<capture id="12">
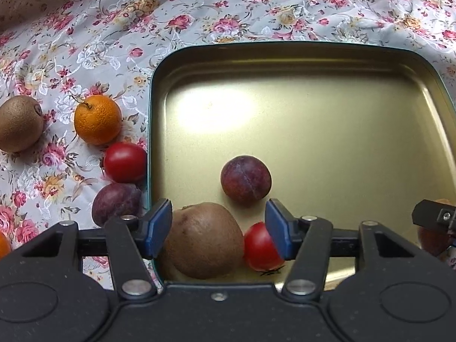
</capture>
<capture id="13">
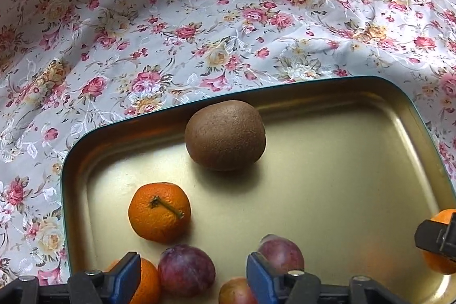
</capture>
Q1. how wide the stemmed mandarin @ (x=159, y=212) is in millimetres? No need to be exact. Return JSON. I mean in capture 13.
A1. {"estimate_mm": 43}

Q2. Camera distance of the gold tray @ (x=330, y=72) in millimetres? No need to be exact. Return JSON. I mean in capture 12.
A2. {"estimate_mm": 266}

